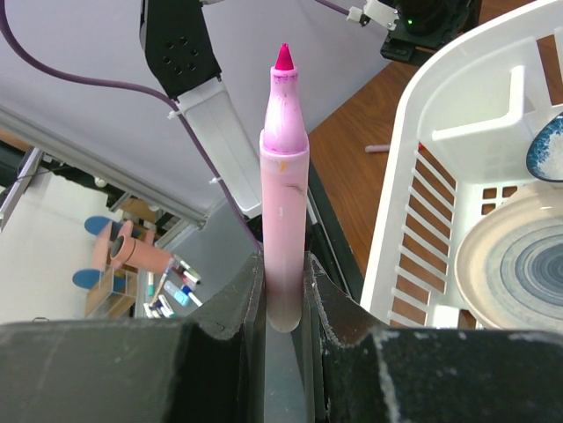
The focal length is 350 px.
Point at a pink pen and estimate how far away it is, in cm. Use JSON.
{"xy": [284, 141], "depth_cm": 9.3}
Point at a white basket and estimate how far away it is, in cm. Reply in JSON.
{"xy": [476, 105], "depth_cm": 39.7}
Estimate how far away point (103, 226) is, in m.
2.64
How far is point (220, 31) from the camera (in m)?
0.59
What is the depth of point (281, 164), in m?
0.10
